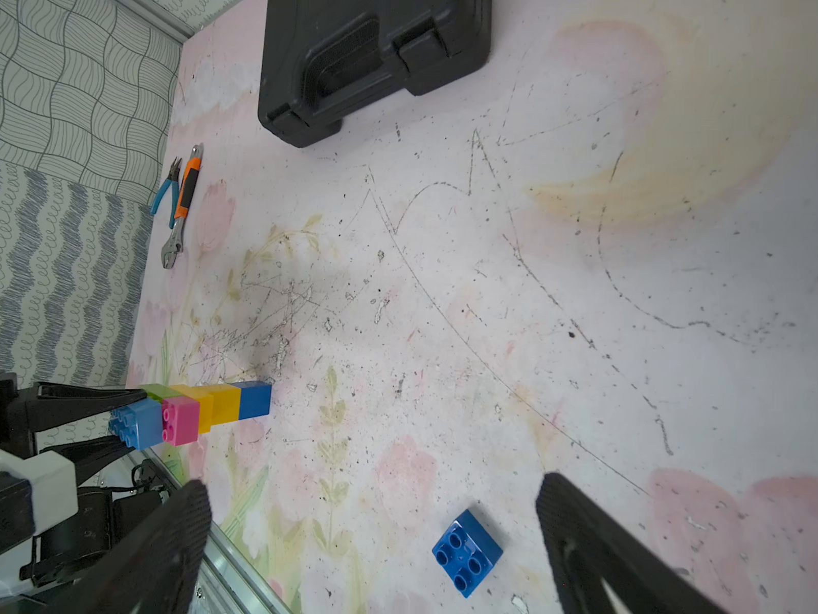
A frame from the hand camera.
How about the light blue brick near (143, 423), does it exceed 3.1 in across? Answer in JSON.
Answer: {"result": false}
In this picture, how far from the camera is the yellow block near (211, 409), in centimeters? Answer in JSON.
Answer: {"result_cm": 32.3}
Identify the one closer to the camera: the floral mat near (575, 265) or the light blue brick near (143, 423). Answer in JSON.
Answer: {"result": "floral mat"}
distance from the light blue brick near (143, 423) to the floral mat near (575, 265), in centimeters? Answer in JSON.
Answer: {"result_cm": 34.7}
